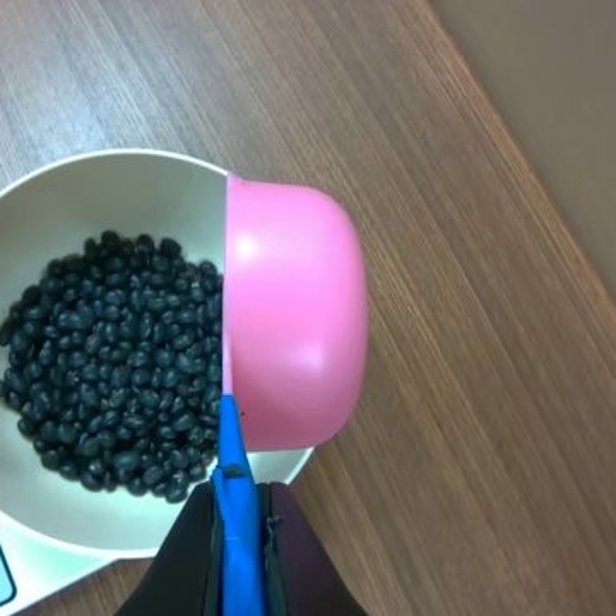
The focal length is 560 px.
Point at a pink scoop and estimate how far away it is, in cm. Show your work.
Pixel: (293, 281)
Opposite edges: (225, 313), (367, 313)
Apparent size = 367 - 225 = 142 px
True size ≈ 3.5 cm
Depth = focal length · true size / apparent size = 560 · 3.5 / 142 = 13.8 cm
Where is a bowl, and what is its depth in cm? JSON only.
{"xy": [134, 190], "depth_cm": 26.5}
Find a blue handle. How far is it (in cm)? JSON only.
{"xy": [233, 478], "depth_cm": 8.3}
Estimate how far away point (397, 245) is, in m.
0.37
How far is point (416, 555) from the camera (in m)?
0.32
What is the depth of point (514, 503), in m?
0.33
